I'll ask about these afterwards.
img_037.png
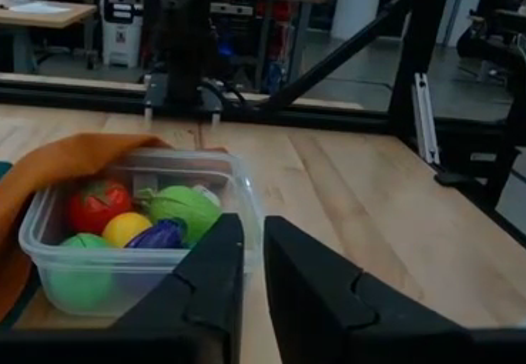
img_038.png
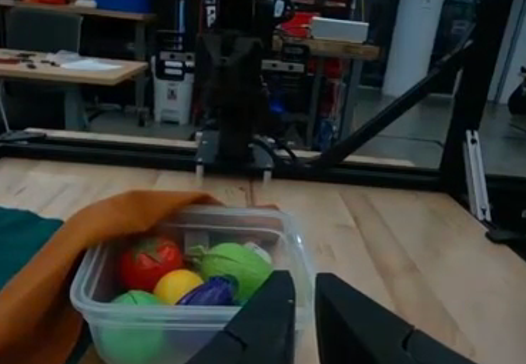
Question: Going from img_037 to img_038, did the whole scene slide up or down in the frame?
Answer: Down.

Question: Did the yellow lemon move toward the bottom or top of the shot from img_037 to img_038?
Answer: Bottom.

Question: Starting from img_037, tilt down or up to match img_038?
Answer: Up.

